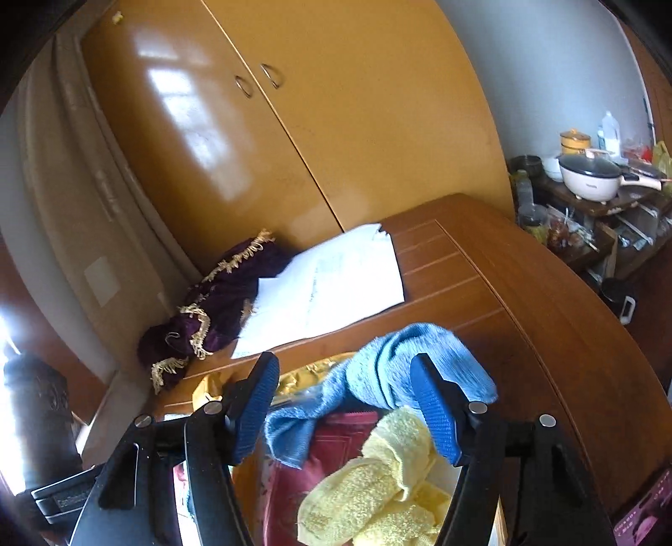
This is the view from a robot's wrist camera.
The distance from the camera to pixel (x=418, y=270) is 351 mm.
The distance from the camera to pixel (x=410, y=109) is 413 mm.
The distance from the camera to pixel (x=416, y=280) is 334 mm.
The distance from the camera to pixel (x=552, y=316) is 191 mm.
